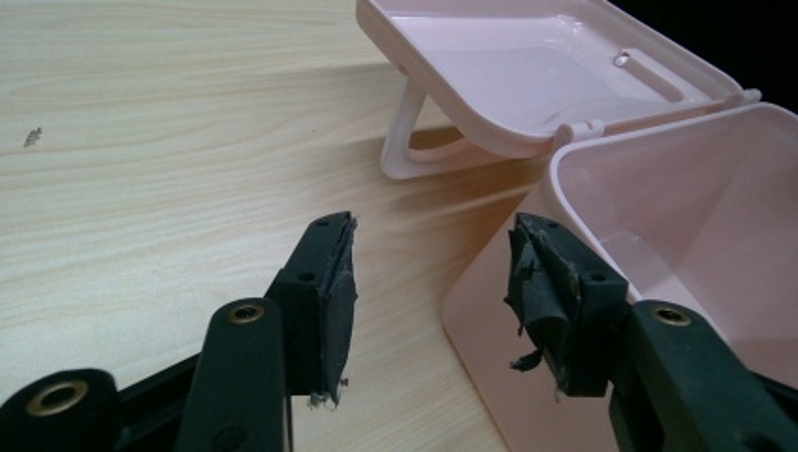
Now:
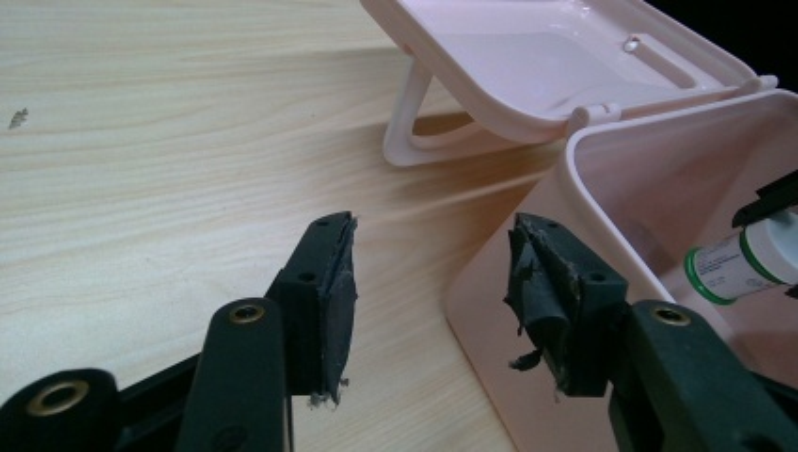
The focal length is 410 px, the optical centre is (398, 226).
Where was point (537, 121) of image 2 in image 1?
[523, 138]
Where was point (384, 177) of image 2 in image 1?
[383, 190]
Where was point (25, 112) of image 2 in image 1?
[39, 131]
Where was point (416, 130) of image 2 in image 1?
[412, 144]
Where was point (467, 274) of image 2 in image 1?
[462, 283]
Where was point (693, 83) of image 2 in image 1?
[682, 97]
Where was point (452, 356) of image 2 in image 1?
[449, 364]
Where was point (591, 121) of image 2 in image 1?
[575, 137]
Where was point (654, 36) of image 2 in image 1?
[643, 51]
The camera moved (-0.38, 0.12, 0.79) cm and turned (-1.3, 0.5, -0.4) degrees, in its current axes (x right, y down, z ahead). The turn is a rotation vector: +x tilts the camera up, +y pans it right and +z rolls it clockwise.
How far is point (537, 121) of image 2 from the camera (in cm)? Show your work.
In image 1: (523, 138)
Lens distortion: small
With the camera's turn undone = (523, 138) rotated by (1.3, -0.5, 0.4) degrees = (520, 129)
Parallax in x = 520 - 537 = -17 px
Pixels from centre = 520 - 398 = 122 px
Depth = (focal length × move right - pixels from centre × move ahead) / parallax = (410 × (-0.38) - 122 × 0.79) / (-17) = (-155.8 - 96.38) / (-17) = -252.18 / (-17) = 14.8 cm
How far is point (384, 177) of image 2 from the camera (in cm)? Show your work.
In image 1: (383, 190)
Lens distortion: small
With the camera's turn undone = (383, 190) rotated by (1.3, -0.5, 0.4) degrees = (380, 180)
Parallax in x = 380 - 384 = -4 px, too small to triangulate
Depth by eye ≈ 27.9 cm
